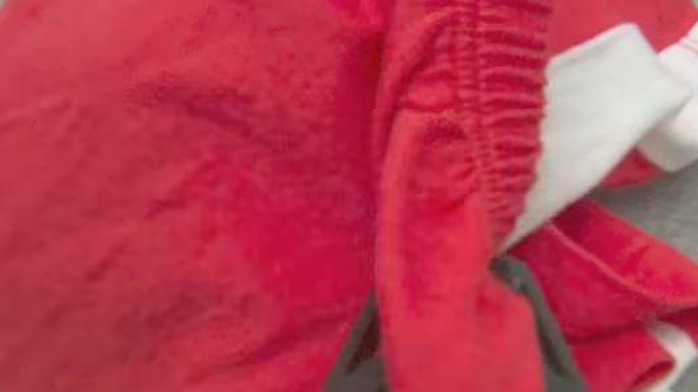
How far does the spot at pixel (430,201) lie from the point of view of this shot, in centimetres? Reply in plain English.
The depth is 8.6 cm.
Give the depth of the spot at pixel (24,43) relative to the camera. Answer in centimetres. Reply in plain English.
It's about 11.5 cm away.
how far away is the spot at pixel (469,93) from the camera in this shot
Answer in centimetres. Reply in plain English.
Its depth is about 9.0 cm.
Depth of the spot at pixel (71,32) from the viewer, in centimetres? Reply in plain English.
Approximately 11.1 cm.
Check whether the distance from the camera to the spot at pixel (572,327) exceeds 20 cm.
No
